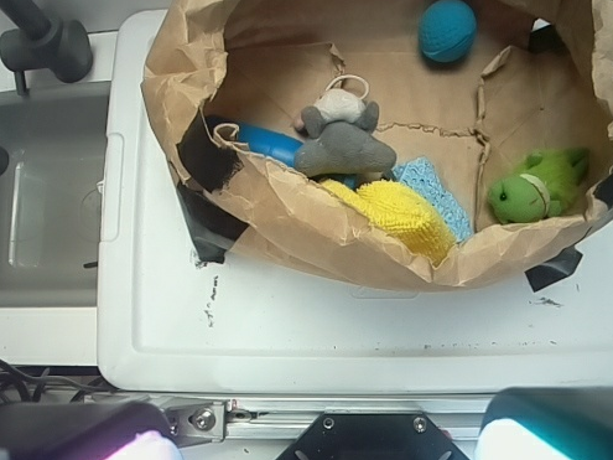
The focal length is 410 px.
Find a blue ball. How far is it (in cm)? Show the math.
Position in the image: (447, 31)
Endpoints: (417, 32), (476, 32)
Span in pixels = 476 - 417 = 59 px
Real span ≈ 3.9 cm
Depth = focal length × real span / span in pixels = 410 × 3.9 / 59 = 27.1 cm
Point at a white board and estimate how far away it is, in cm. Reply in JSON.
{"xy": [370, 334], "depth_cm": 27.9}
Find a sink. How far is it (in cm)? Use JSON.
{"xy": [17, 201], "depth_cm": 36.9}
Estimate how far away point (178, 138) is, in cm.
17.7
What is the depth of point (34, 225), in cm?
36.7
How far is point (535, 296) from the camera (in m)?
0.277
